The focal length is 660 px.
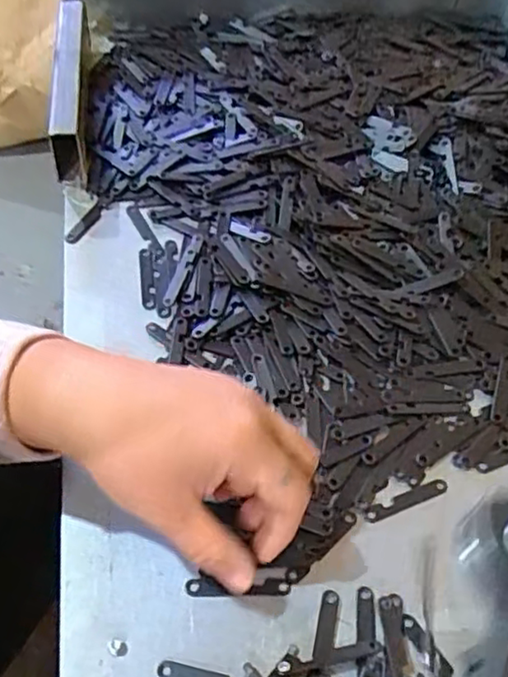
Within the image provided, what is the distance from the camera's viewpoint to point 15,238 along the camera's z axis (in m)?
1.616

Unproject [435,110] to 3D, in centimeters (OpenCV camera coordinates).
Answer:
(13.9, -17.0, 54.1)

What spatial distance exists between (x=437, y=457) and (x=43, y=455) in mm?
215

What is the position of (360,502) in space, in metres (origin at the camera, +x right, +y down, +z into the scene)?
(0.058, 0.090, 0.351)

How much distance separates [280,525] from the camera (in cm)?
29.6

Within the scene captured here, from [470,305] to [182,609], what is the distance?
26.9 cm

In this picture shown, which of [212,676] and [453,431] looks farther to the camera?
[453,431]

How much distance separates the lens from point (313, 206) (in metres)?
0.478

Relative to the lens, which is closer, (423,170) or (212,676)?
(212,676)

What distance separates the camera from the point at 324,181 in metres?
0.494

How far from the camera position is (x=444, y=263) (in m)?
0.458

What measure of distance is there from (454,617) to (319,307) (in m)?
0.200

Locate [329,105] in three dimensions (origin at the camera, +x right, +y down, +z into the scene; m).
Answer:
(0.058, -0.176, 0.545)

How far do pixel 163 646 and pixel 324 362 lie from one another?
191mm

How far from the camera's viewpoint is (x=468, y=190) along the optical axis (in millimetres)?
499

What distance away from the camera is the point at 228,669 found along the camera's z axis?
29.1cm

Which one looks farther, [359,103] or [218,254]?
[359,103]

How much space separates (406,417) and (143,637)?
193mm

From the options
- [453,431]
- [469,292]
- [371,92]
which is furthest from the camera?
[371,92]

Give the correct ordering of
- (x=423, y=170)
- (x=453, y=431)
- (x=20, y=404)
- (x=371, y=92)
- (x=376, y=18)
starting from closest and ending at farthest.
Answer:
(x=20, y=404) → (x=453, y=431) → (x=423, y=170) → (x=371, y=92) → (x=376, y=18)

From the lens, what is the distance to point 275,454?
28.6cm

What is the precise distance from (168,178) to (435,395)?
247 millimetres

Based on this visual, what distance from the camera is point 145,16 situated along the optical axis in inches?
24.47
